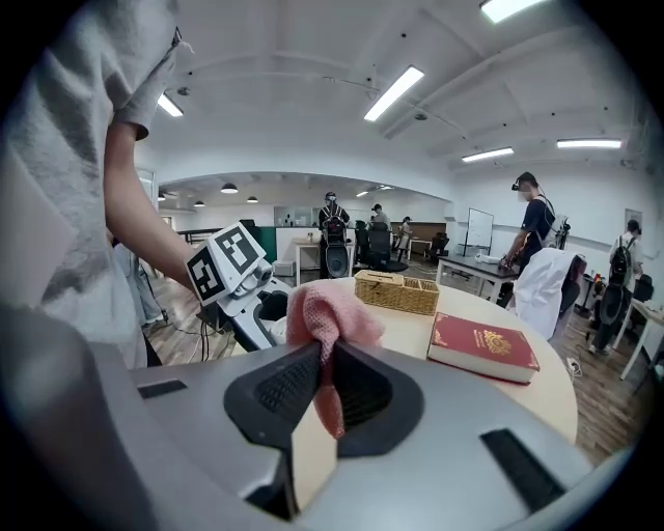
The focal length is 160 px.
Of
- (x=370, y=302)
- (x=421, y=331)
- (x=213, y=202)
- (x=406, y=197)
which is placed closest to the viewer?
(x=421, y=331)

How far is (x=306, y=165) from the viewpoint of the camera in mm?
3049

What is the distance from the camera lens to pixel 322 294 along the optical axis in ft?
0.35

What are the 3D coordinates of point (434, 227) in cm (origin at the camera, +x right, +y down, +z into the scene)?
(366.4, -127.3, 493.4)

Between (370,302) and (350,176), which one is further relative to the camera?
(350,176)

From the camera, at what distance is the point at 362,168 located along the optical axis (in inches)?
132.18

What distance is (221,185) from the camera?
4.02 m

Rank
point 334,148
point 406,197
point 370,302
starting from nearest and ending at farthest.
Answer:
1. point 370,302
2. point 334,148
3. point 406,197

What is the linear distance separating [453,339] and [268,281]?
1.371 ft

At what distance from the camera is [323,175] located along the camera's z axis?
3.22m

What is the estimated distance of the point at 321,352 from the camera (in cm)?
10.0

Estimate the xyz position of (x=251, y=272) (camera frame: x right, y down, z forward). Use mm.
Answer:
(-108, 12, 199)

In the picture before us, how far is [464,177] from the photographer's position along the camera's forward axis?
12.223ft

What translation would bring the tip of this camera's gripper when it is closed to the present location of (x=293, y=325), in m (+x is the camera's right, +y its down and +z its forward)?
(-0.022, -0.005, 0.008)

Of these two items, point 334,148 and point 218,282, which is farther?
point 334,148

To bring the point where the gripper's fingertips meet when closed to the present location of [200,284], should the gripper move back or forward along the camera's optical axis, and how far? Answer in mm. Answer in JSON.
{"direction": "forward", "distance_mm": 49}

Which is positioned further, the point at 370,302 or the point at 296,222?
the point at 296,222

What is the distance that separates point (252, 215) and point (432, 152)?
18.982 feet

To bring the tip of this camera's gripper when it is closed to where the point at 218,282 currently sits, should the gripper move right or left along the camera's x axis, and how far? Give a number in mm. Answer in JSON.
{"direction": "left", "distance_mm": 115}

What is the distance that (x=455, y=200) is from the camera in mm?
4186

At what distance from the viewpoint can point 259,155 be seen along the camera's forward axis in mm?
2746

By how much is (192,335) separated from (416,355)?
1.94m

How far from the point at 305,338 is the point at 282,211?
5.27m

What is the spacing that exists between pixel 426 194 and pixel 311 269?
3957 millimetres

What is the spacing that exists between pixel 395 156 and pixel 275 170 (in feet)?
9.92

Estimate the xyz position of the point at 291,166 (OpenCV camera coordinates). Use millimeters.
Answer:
(-853, -2063, 2975)

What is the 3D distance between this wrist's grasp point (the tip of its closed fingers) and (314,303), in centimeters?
2.6
